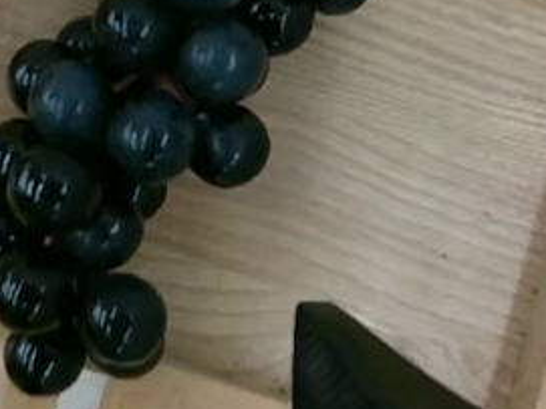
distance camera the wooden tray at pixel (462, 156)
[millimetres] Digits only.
248
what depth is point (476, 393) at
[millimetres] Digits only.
248
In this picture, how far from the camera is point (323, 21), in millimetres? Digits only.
240
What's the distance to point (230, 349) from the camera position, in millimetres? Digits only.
234
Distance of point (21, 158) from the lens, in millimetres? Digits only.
171
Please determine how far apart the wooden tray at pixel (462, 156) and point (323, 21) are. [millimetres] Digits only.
59
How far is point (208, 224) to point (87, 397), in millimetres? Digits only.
63
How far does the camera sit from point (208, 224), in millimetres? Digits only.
232
